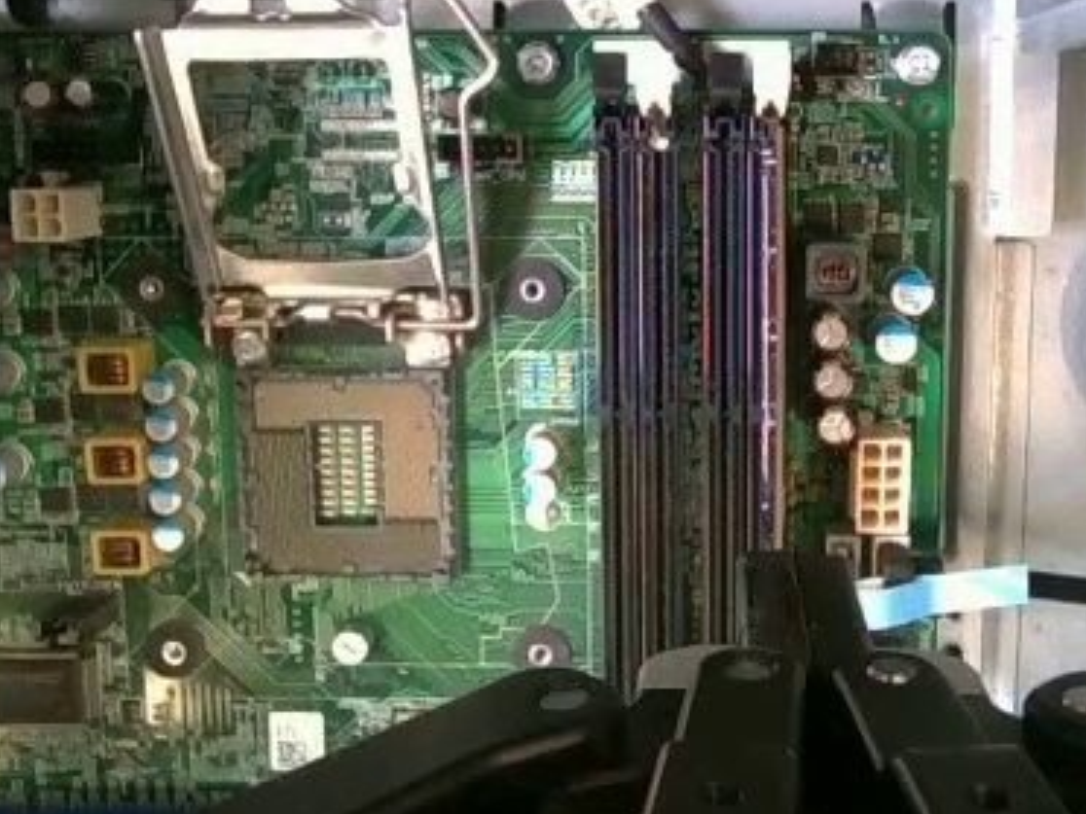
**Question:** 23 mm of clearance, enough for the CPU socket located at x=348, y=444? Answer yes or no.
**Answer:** No

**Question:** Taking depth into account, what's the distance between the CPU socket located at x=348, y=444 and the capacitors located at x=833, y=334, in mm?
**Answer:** 98 mm

